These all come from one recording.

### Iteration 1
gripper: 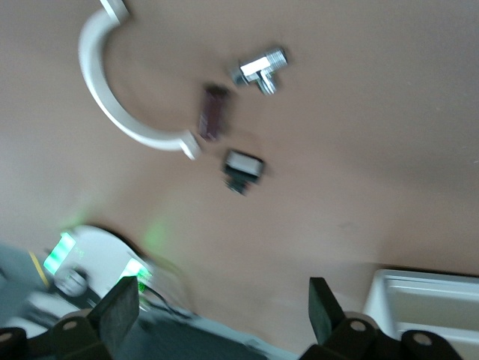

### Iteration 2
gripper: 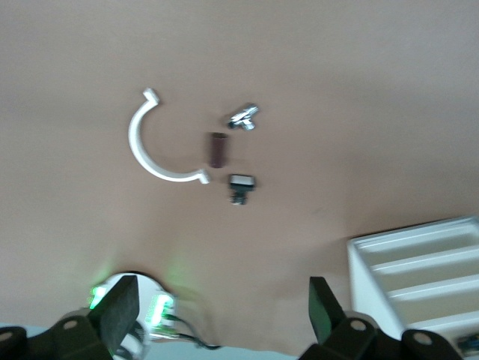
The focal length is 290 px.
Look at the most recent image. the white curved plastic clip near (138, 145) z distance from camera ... 0.535 meters.
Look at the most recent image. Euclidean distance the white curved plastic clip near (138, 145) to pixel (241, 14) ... 0.286 meters.
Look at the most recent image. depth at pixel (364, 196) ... 0.611 meters.
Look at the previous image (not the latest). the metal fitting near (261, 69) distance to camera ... 0.289 meters.
